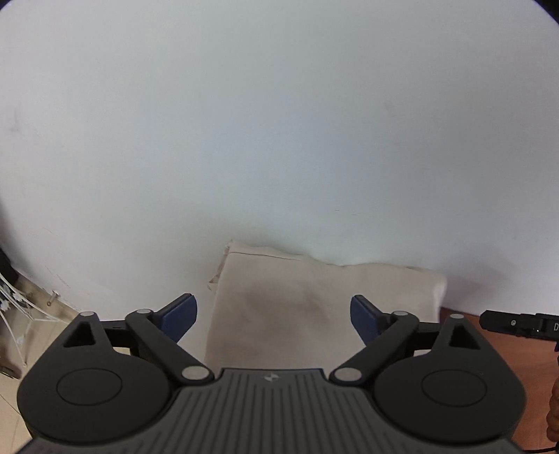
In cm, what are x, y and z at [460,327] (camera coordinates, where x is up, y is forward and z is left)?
(-3.4, 7.5, -7.1)

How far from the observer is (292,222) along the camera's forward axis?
280 mm

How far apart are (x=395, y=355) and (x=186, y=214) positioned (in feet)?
0.907

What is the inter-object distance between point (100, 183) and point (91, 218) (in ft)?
0.290

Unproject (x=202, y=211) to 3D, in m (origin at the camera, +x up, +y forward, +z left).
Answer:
(0.029, 0.291, 0.081)

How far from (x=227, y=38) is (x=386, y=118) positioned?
145 mm

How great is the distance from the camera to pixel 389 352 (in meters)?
0.069

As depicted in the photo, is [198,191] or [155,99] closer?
[155,99]

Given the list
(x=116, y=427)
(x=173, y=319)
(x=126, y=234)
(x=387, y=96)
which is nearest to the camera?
(x=116, y=427)

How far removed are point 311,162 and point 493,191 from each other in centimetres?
20.0

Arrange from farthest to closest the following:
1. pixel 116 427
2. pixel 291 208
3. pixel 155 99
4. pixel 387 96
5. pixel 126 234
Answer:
pixel 126 234 > pixel 291 208 > pixel 155 99 > pixel 387 96 > pixel 116 427

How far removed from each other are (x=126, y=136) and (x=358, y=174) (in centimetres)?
24.3

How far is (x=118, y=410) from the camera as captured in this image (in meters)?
0.042

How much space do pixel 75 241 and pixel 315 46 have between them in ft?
1.633

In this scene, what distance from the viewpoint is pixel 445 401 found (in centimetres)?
4.5

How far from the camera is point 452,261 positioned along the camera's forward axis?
0.895ft

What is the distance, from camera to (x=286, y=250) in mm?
310

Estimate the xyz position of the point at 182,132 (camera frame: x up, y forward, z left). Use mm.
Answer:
(101, 226, 87)

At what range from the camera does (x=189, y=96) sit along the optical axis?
0.200 meters

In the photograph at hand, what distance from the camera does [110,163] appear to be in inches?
10.35

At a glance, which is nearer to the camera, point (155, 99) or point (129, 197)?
point (155, 99)

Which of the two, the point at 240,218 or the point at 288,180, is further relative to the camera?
the point at 240,218

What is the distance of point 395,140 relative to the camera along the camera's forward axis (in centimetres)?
19.6
